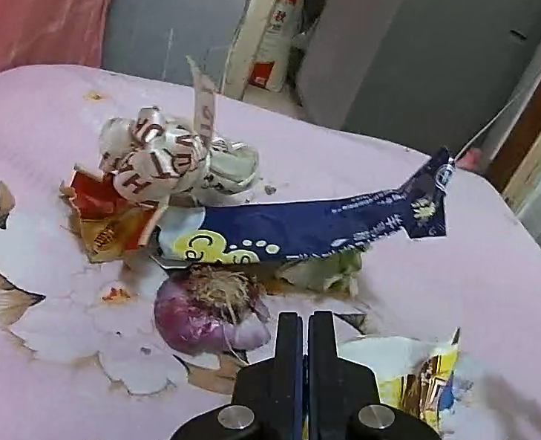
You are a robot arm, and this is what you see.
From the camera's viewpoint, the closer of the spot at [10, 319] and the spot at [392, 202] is the spot at [10, 319].
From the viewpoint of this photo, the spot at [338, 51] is 1.309m away.
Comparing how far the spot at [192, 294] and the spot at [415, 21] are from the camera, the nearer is the spot at [192, 294].
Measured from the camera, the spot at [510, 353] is 0.217m away.
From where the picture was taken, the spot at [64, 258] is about 0.176m away.
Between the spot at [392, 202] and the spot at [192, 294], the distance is 0.091m.
